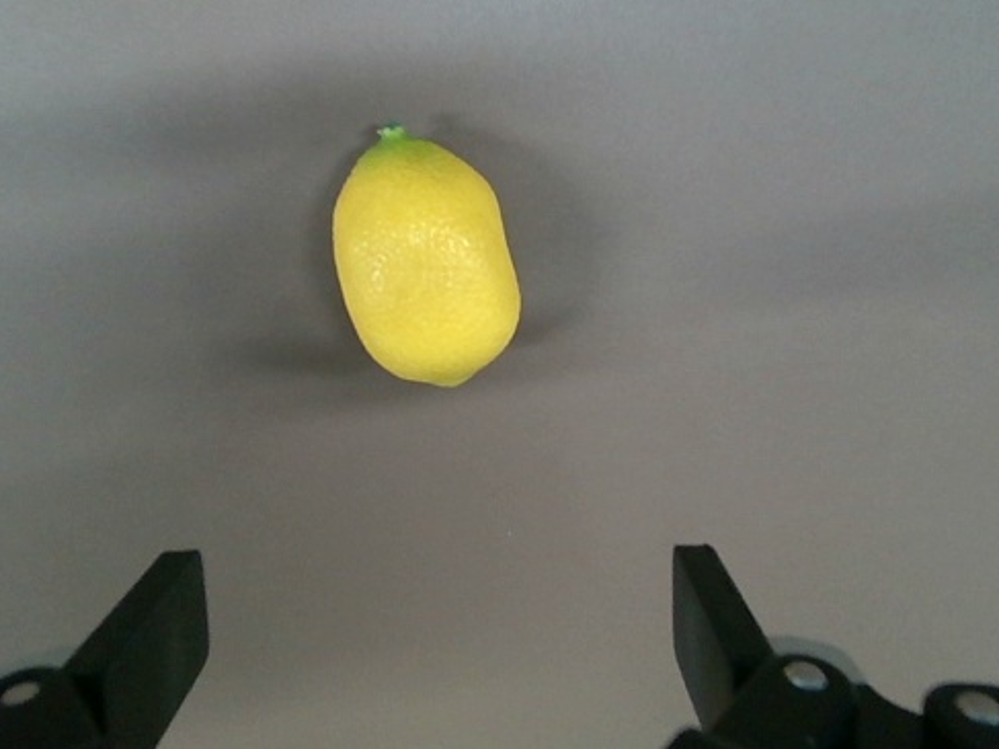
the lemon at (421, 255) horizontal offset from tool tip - Left by 11 mm.
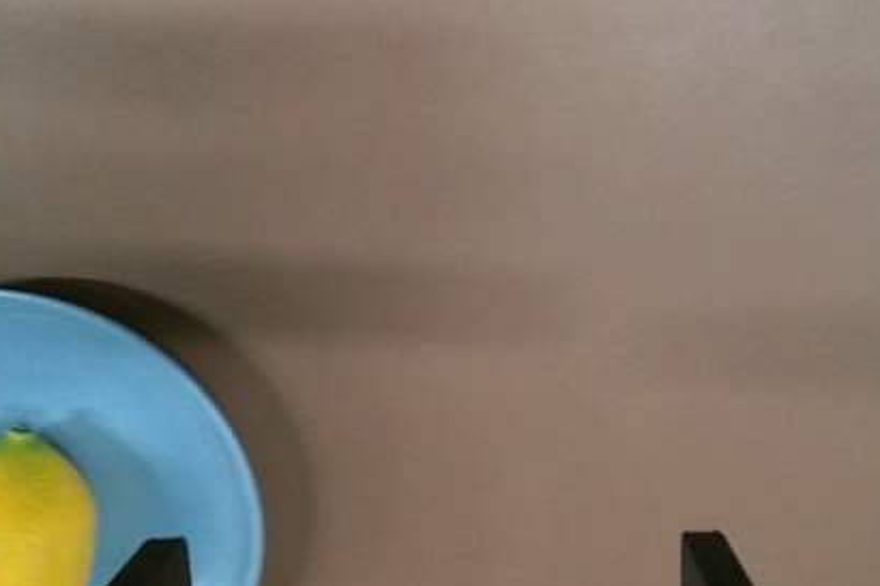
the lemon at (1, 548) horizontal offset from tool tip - Left by 163 mm.
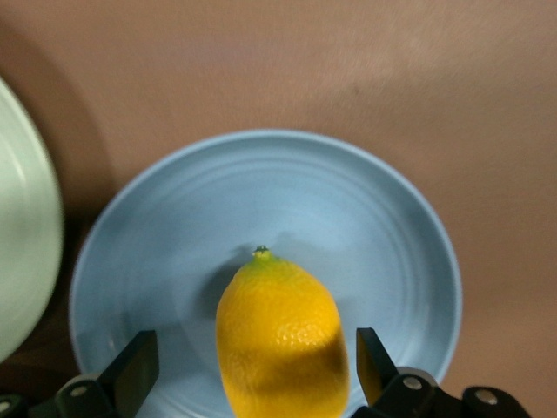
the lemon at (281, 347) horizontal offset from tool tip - Right by 11 mm.
